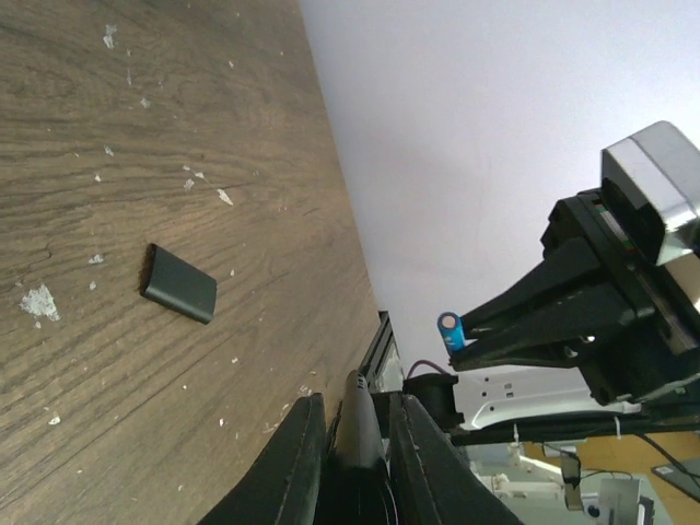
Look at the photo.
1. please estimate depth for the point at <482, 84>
29.1 in
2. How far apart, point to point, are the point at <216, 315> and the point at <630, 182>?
11.7 in
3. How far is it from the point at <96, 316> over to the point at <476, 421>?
16.8 in
